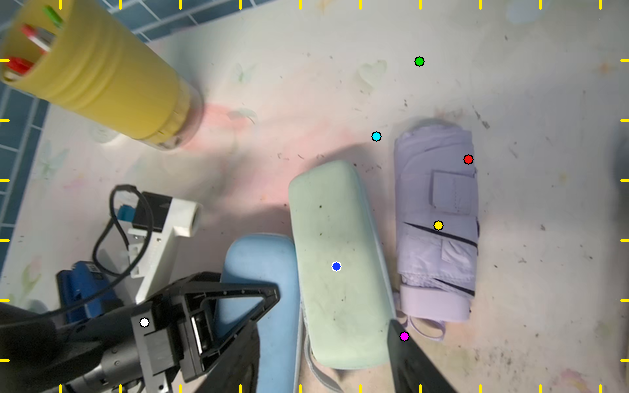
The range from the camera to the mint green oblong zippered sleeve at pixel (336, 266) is 197 millimeters.
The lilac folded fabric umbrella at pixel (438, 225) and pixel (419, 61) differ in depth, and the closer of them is the lilac folded fabric umbrella at pixel (438, 225).
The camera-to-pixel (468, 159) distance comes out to 190 millimeters.
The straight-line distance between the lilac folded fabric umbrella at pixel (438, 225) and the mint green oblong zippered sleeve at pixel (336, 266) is 92 millimeters.
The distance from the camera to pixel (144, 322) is 165 millimeters.
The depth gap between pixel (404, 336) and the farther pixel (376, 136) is 176 millimeters.
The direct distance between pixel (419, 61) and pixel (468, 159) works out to 139 millimeters.
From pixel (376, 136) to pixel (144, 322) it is 268 millimeters.
